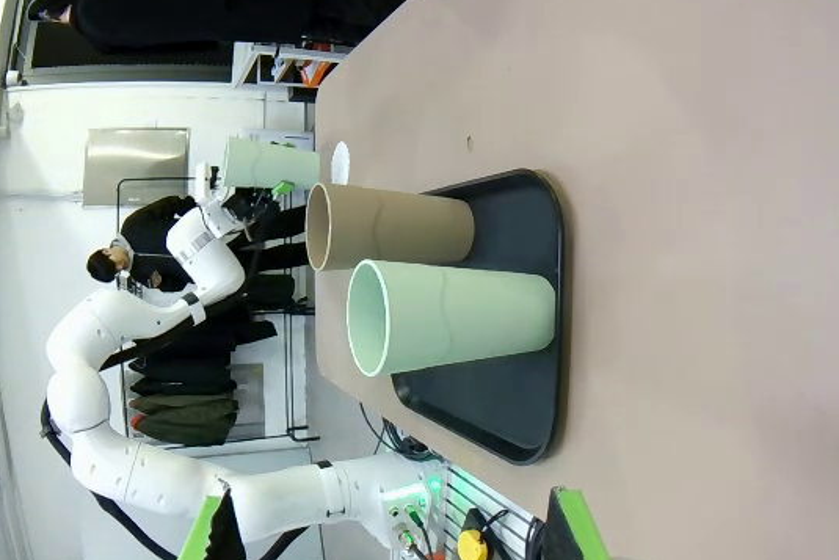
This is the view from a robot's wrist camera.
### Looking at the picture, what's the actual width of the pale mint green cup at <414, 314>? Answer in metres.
0.070 metres, roughly.

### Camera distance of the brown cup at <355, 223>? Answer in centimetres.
The brown cup at <355, 223> sits about 50.7 centimetres away.

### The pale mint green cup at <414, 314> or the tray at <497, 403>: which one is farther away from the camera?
The tray is the farther one.

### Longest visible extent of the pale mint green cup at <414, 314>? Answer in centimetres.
16.9 centimetres.

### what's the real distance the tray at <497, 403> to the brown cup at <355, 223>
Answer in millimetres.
They're about 221 millimetres apart.

